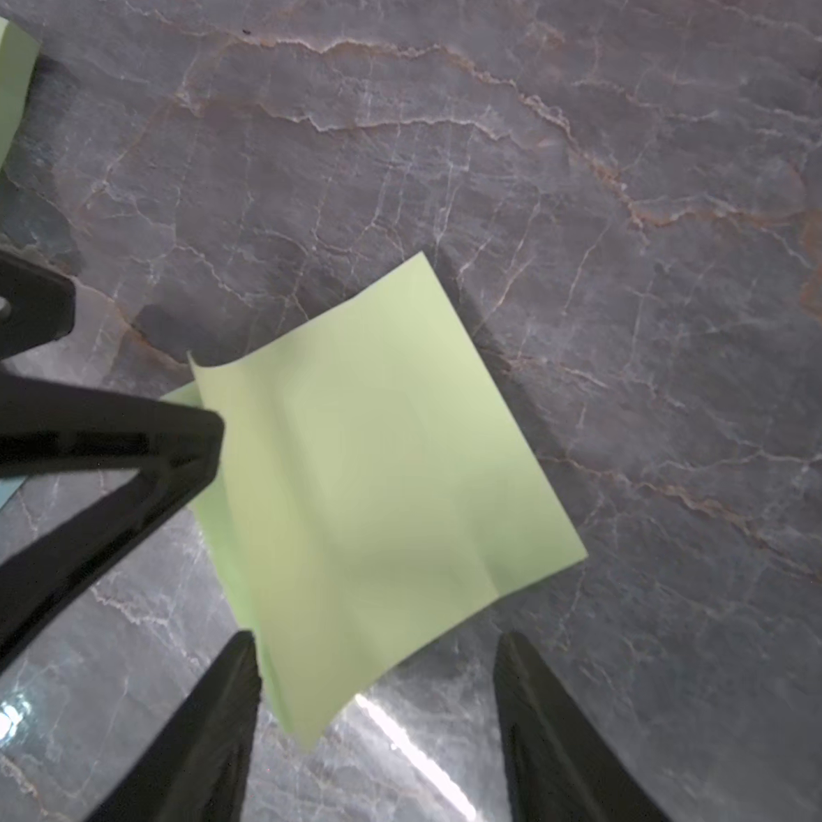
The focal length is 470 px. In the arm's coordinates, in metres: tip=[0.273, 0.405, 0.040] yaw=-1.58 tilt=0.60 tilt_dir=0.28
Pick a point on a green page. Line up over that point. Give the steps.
Green page: at (382, 512)
Going straight down, the gripper lands at: (396, 612)
Error right in the image ≈ -0.003 m
Error up in the image ≈ 0.024 m
Image right, in the arm's axes = (cos(yaw), sin(yaw)) = (cos(-1.58), sin(-1.58)) = (-0.009, -1.000)
Image up, in the arm's axes = (-sin(yaw), cos(yaw)) = (1.000, -0.009)
Move = error right × image right + error up × image up = -0.003 × (-0.009, -1.000) + 0.024 × (1.000, -0.009) = (0.024, 0.003) m
Target = tip + move = (0.273, 0.405) + (0.024, 0.003) = (0.297, 0.408) m
Distance to move = √(0.024² + 0.003²) = 0.024 m
Already lined up (within 0.02 m)? 0.024 ≥ 0.02, so no
